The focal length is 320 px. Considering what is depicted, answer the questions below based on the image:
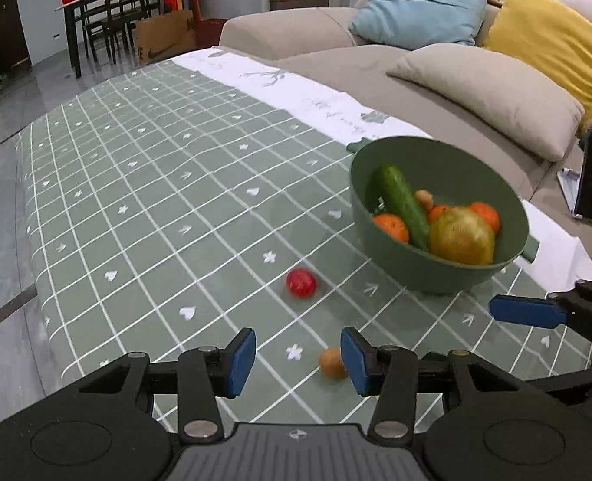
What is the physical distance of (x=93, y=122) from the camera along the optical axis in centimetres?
56.0

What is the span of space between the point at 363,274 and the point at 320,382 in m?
0.119

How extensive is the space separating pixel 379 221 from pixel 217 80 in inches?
22.11

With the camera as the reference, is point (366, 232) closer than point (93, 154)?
Yes

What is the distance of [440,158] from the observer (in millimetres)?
363

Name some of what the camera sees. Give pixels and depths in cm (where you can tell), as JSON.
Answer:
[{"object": "green bowl", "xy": [399, 263], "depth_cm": 26.8}, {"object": "cucumber", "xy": [402, 200], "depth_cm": 32.9}, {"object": "white cloth strip", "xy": [295, 85], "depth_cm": 63.8}, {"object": "small red fruit", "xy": [300, 282], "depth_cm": 29.1}, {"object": "beige sofa", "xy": [411, 95], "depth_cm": 62.7}, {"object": "small brown fruit", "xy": [332, 362]}]

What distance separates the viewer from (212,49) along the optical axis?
0.874 meters

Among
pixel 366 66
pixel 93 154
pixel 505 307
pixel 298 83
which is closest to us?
pixel 505 307

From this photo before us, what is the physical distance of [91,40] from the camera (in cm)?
231.6

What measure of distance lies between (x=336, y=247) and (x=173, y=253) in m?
0.175

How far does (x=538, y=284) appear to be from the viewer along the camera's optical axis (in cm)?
31.5

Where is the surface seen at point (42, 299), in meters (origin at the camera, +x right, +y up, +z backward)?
(-0.291, -0.063, -0.284)

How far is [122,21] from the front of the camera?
207.1 cm

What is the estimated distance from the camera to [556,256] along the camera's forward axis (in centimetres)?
34.4

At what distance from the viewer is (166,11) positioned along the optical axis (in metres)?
2.063

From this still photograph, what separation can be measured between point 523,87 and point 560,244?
0.408 meters

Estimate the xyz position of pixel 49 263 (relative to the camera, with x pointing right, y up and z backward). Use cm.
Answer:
(-30.7, -2.3, -31.8)

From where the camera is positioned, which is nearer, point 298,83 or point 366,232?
point 366,232
